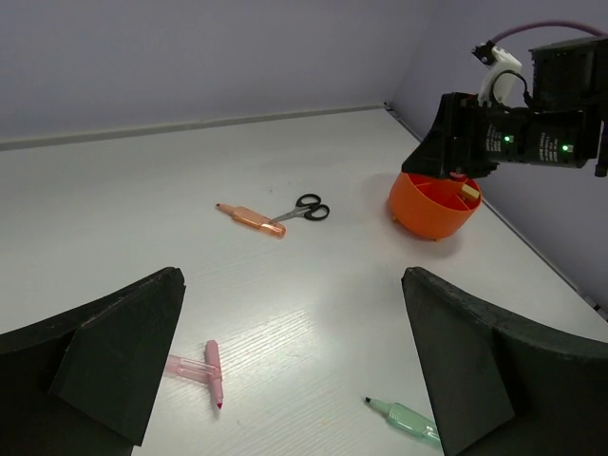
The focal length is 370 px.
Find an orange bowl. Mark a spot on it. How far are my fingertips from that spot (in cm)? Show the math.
Where the fingertips would meet: pixel (292, 273), depth ≈ 14.9 cm
Orange bowl: pixel (429, 206), depth ≈ 60.9 cm
Ahead = object depth − fingertip depth = 60.9 − 14.9 = 46.0 cm
Right of the fingertips ≈ 20.8 cm
Down from the fingertips ≈ -6.0 cm
Distance = √(ahead² + right² + down²) = √(46.0² + 20.8² + (-6.0)²) = 50.8 cm
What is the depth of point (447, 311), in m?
0.105
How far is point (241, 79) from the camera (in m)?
0.725
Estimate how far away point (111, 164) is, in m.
0.586
